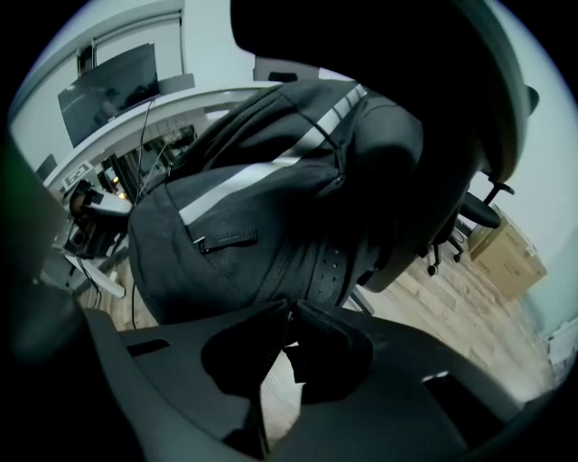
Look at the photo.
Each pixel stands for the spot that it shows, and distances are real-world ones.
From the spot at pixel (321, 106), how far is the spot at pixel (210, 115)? 1118 mm.
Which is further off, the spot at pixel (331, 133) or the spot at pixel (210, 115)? The spot at pixel (210, 115).
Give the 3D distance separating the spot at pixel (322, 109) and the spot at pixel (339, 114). 28 mm.
